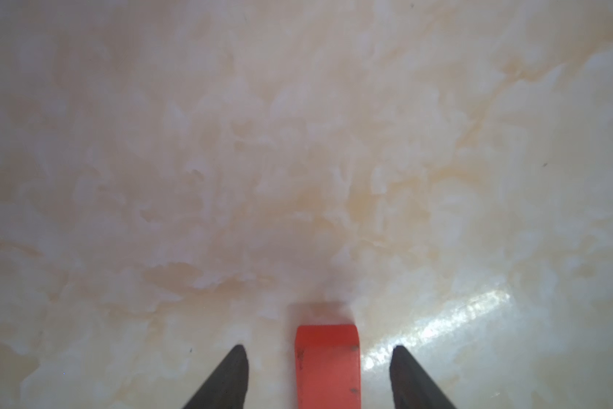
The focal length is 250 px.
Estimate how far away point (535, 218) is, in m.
0.110
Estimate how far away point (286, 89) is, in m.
0.107
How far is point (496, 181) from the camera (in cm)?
10.9
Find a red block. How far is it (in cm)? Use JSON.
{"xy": [327, 351], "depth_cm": 10.7}
